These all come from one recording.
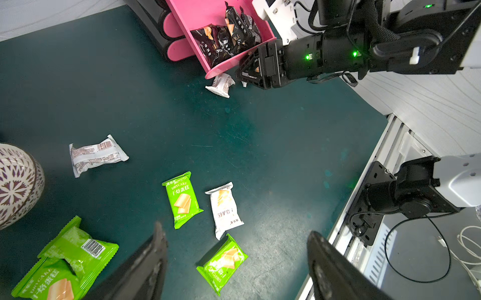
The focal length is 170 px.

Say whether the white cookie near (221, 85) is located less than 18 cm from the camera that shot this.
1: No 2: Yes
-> 1: No
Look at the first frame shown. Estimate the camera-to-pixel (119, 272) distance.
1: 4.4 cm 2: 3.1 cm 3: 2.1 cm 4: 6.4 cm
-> 4: 6.4 cm
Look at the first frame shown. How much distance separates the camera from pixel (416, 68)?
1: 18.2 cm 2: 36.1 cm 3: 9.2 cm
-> 1: 18.2 cm
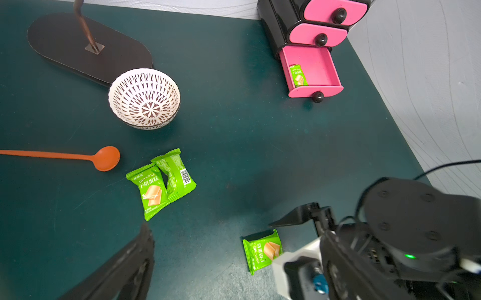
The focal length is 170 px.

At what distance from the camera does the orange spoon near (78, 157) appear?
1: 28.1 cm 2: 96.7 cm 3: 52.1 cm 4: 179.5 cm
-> 1: 28.1 cm
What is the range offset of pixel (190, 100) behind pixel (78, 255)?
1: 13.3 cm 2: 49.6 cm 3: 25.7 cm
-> 1: 13.3 cm
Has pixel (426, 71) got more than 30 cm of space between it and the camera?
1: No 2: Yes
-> 2: Yes
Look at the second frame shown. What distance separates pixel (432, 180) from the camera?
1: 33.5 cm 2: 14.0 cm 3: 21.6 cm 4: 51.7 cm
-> 4: 51.7 cm
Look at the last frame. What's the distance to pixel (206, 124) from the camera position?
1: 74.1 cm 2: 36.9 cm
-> 2: 36.9 cm
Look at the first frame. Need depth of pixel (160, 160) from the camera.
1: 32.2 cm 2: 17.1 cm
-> 1: 32.2 cm
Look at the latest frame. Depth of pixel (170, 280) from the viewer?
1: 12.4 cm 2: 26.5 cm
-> 2: 26.5 cm
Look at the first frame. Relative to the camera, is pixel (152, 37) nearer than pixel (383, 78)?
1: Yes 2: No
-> 1: Yes
